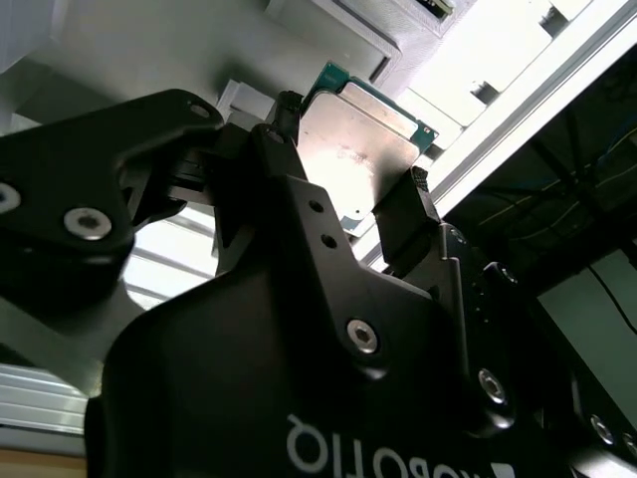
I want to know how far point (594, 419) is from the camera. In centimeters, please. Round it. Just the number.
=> 9
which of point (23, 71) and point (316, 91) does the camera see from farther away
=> point (23, 71)
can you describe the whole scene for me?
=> a black robot gripper fills much of the view, with a flat, silver-topped chip with green edges at its fingertips. behind it are bright white and grey surfaces, with a pale metal rail running diagonally. the right side is darker, with some cables visible.
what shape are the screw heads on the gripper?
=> they're round.
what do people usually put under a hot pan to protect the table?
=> a trivet
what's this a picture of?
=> it's a close-up of a black robot gripper with a silver and green computer chip between its fingertips.
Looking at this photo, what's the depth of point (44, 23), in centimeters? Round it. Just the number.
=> 16
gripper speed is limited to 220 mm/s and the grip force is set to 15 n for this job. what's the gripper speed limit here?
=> the gripper speed limit is 220 mm/s.
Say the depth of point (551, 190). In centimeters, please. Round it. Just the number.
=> 131
